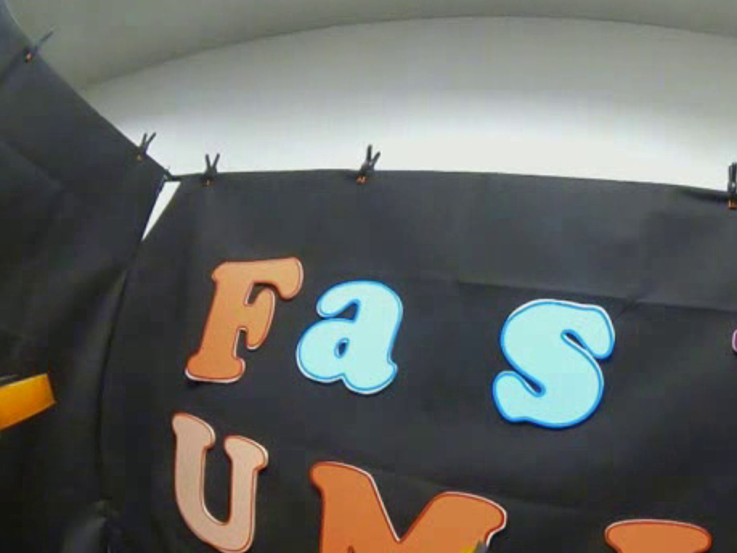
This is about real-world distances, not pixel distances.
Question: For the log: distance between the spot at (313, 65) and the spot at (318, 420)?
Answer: ~183.8 centimeters.

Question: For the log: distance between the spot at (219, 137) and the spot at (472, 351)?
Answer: ~184.1 centimeters.

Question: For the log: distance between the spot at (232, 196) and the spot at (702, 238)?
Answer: ~93.3 centimeters.

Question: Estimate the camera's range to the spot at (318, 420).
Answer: ~81.2 centimeters.

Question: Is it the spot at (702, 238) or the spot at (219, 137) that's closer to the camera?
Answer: The spot at (702, 238).

